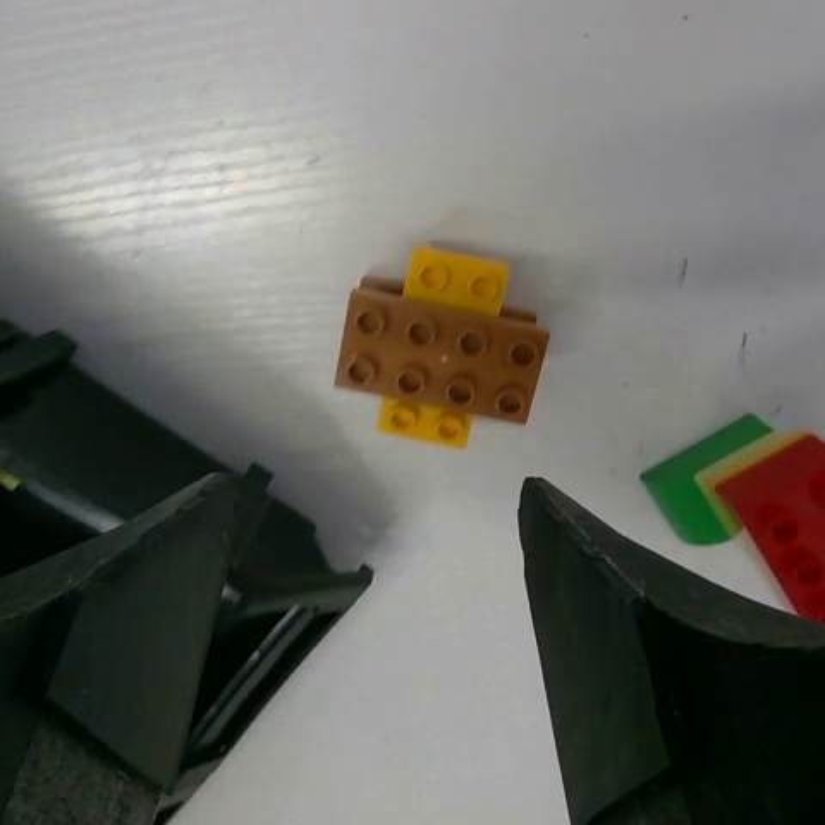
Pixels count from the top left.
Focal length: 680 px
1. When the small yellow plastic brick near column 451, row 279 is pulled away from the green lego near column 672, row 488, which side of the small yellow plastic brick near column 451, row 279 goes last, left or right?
right
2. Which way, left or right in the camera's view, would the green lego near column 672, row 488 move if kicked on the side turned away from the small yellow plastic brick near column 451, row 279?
left
